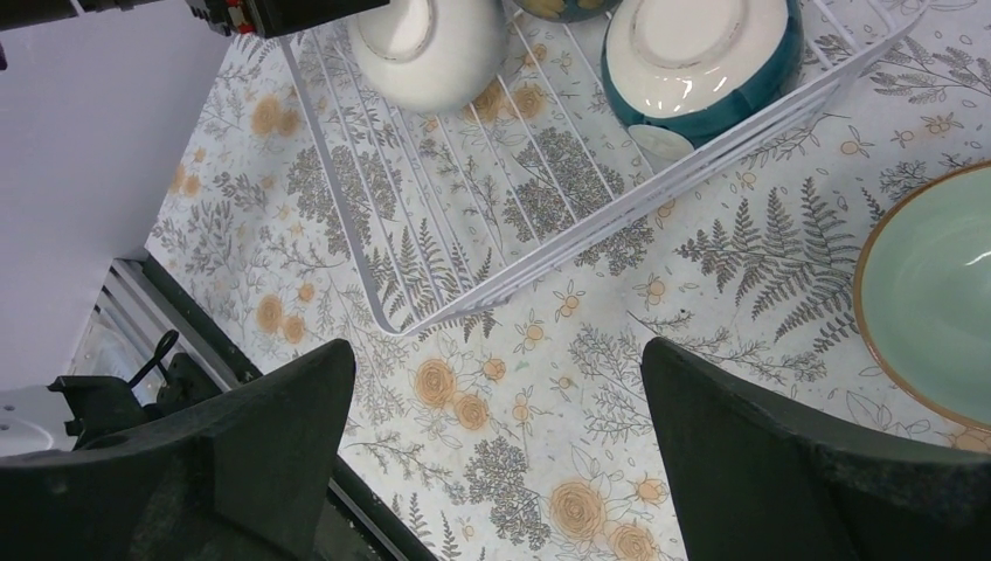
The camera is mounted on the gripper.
<question>What lateral offset separates the pale green bowl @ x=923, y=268 from the gripper's fingertips?
A: 235 mm left
B: 235 mm right</question>
<answer>B</answer>
<question>What lateral offset separates the rack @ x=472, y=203 from the gripper's fingertips?
A: 22 mm right
B: 22 mm left</question>
<answer>B</answer>
<question>What is the distance between the camera and the pale green bowl?
A: 276 mm
B: 180 mm</question>
<answer>A</answer>
<question>tcp to the rack along the approach axis, how far
A: 238 mm
B: 111 mm
C: 510 mm
D: 52 mm</question>
<answer>A</answer>
